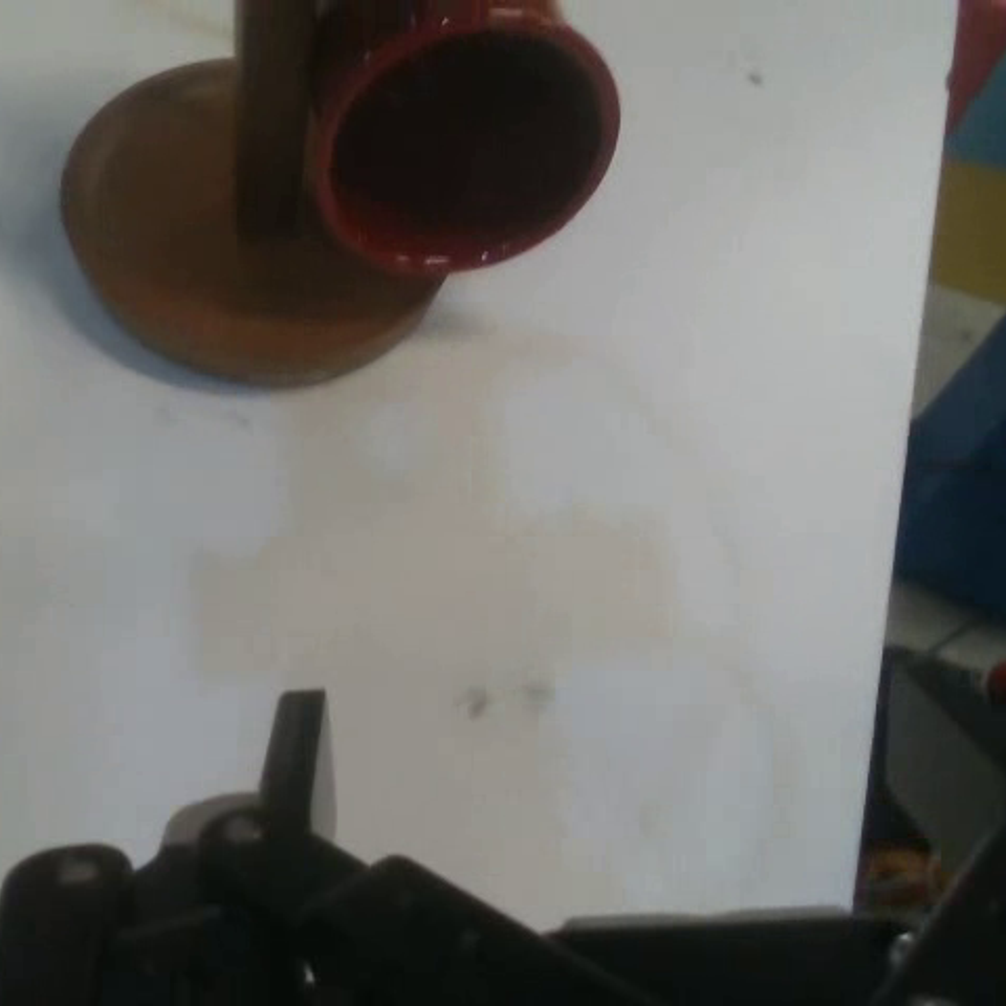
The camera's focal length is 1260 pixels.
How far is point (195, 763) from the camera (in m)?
0.372
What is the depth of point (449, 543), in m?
0.417
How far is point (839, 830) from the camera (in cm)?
38.2
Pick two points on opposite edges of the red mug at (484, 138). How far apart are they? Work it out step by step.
True size ≈ 9.4 cm
Opposite edges: (313, 138), (615, 138)
Size in the image = 615 - 313 = 302 px
